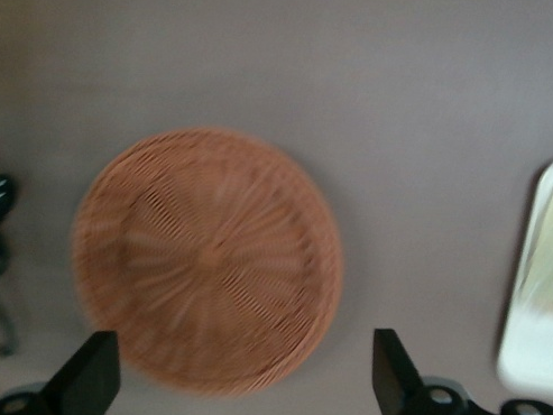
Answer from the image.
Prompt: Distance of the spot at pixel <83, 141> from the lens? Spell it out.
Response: five hundred twenty-two millimetres

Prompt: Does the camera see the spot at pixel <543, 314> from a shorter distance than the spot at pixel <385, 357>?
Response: no

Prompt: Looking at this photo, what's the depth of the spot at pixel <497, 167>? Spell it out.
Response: four hundred sixty-two millimetres

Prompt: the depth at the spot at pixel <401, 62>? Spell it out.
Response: four hundred fifty-eight millimetres

